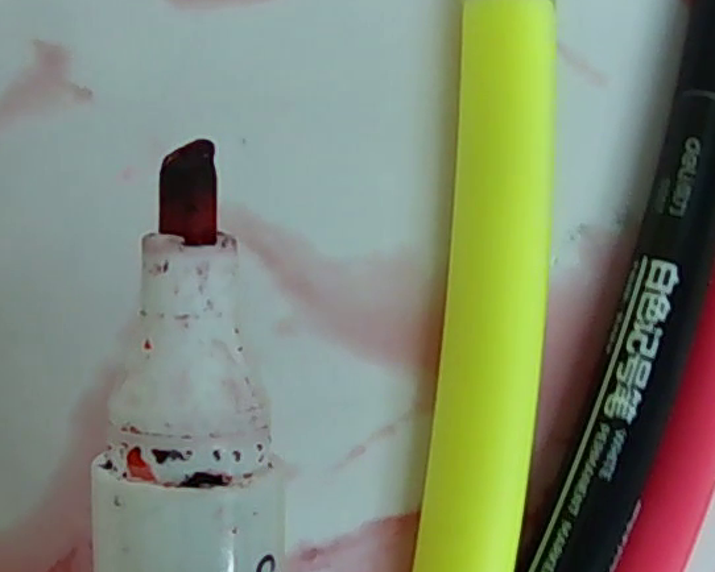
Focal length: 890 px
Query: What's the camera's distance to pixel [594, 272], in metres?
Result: 0.149 metres.
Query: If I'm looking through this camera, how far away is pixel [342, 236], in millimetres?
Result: 131 millimetres.
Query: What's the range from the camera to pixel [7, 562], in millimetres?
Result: 111 millimetres.
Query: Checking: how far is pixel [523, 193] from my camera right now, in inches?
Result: 5.1 inches.
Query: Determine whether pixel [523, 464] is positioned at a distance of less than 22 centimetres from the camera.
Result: Yes.
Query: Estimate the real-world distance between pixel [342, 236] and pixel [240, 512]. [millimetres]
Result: 72 millimetres.
